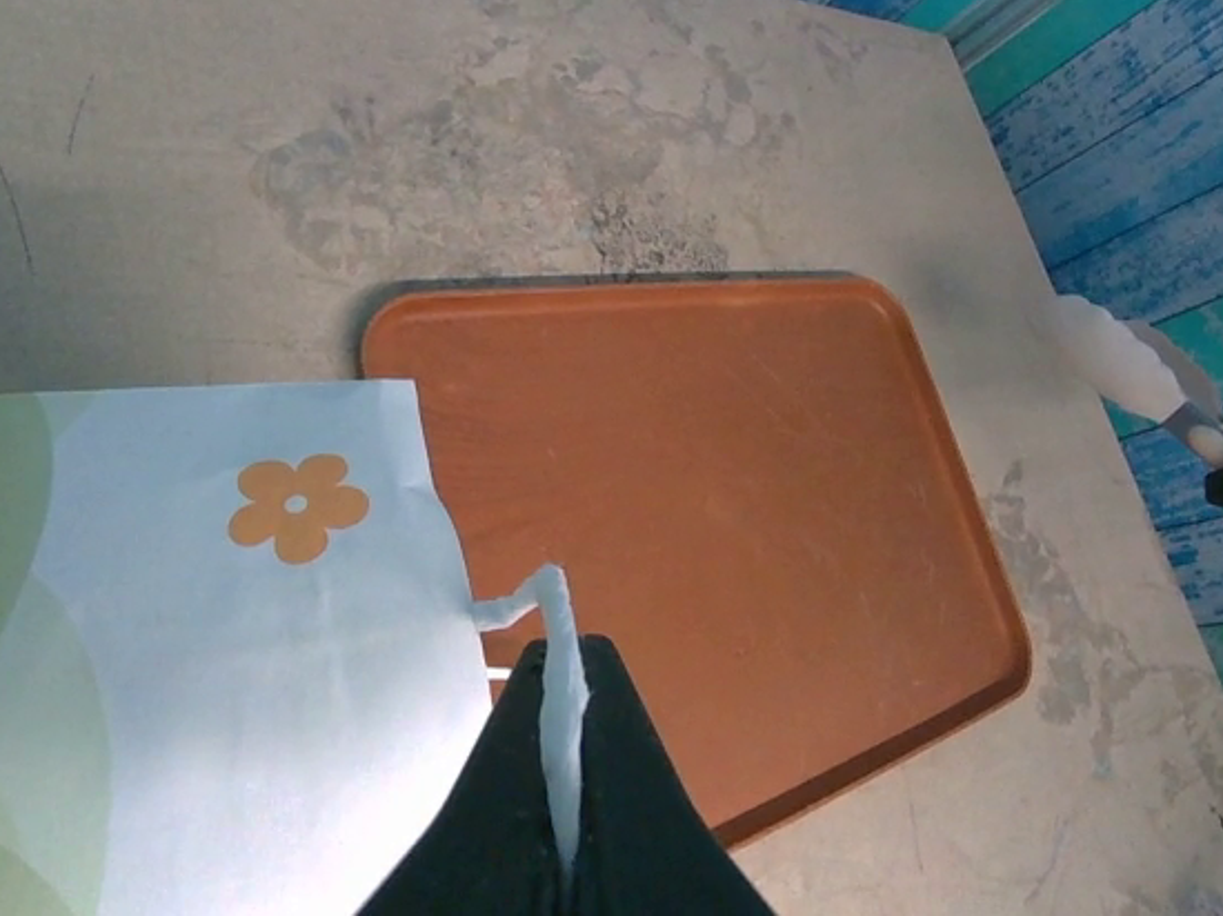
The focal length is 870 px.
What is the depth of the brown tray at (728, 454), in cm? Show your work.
Real size ≈ 27.8 cm
Edge pixels: (606, 285), (853, 783)
Size in pixels = √((853 - 606)² + (783 - 285)²) = 556 px
Depth = focal length · real size / size in pixels = 870 · 27.8 / 556 = 43.5 cm
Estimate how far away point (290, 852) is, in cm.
13.8
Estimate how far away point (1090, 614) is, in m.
0.585
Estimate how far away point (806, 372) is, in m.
0.519
